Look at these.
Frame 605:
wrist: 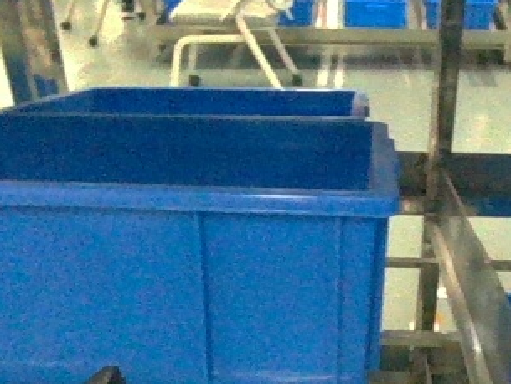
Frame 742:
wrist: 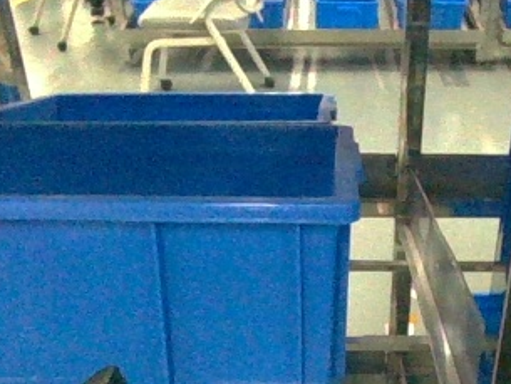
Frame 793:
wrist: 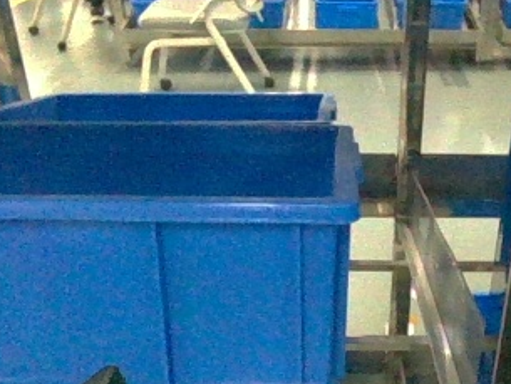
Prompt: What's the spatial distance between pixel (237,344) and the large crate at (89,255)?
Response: roughly 0.12 m

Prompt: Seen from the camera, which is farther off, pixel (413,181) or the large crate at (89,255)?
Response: pixel (413,181)

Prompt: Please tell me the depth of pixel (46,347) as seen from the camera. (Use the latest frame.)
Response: roughly 0.52 m

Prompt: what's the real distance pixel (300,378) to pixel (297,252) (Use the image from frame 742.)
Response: roughly 0.10 m

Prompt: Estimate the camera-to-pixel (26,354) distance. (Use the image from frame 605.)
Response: roughly 0.54 m

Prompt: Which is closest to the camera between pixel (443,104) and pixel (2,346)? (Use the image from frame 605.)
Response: pixel (2,346)

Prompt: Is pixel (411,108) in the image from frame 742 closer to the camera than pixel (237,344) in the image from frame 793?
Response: no

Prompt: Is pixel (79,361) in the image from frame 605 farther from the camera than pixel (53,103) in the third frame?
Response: no

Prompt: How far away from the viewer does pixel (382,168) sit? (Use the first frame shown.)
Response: roughly 0.53 m

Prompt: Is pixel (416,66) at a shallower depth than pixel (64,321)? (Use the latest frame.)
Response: no

